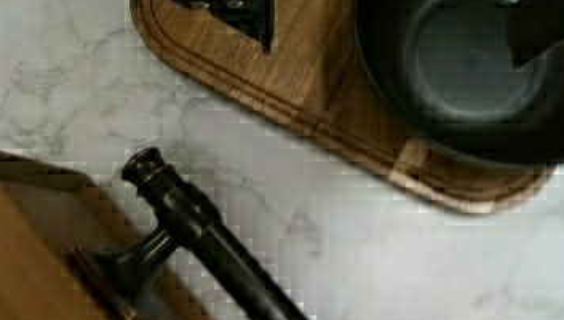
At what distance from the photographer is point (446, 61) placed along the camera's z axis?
0.323 metres

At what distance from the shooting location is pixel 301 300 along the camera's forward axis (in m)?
0.325

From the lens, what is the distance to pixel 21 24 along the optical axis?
0.373 meters

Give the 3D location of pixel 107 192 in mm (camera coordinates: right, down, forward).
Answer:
(-121, 23, 346)

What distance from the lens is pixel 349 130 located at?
0.324 meters

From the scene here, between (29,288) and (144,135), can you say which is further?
(144,135)

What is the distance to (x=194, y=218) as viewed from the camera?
0.253 meters

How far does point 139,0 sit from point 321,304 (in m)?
0.244

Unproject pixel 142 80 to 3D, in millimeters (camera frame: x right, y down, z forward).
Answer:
(-100, -57, 357)

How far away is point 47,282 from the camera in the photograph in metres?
0.206

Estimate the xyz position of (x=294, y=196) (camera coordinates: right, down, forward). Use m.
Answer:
(0.009, 0.024, 0.335)

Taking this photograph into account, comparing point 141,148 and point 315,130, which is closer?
point 315,130

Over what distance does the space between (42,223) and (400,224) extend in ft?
0.695

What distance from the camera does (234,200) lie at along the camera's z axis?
0.338 meters

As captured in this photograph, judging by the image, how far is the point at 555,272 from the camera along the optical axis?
1.036 feet

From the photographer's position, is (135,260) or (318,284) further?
(318,284)

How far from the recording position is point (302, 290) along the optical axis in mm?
326

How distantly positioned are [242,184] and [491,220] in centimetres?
16.7

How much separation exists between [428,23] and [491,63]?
0.048 metres

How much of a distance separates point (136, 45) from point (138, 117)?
54mm

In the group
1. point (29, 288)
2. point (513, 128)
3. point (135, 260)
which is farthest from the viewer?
point (513, 128)

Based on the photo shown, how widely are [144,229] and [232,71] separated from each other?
12.3 centimetres

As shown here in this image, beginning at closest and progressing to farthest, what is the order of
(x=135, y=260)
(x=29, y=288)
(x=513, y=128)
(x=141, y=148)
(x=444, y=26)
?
(x=29, y=288)
(x=135, y=260)
(x=513, y=128)
(x=444, y=26)
(x=141, y=148)
